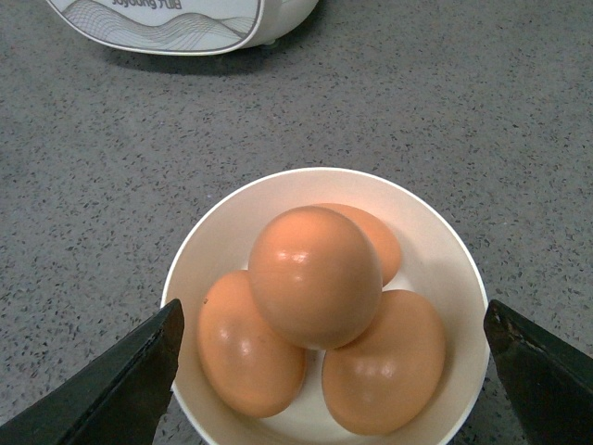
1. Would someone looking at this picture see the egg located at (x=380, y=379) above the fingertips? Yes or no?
No.
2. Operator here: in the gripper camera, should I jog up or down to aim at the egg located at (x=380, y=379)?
Head down to aim at the egg located at (x=380, y=379).
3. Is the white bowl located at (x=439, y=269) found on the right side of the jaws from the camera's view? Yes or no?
yes
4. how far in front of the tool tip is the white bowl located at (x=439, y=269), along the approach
The white bowl located at (x=439, y=269) is 4.2 centimeters ahead.
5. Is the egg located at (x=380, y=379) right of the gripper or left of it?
Looks like right.
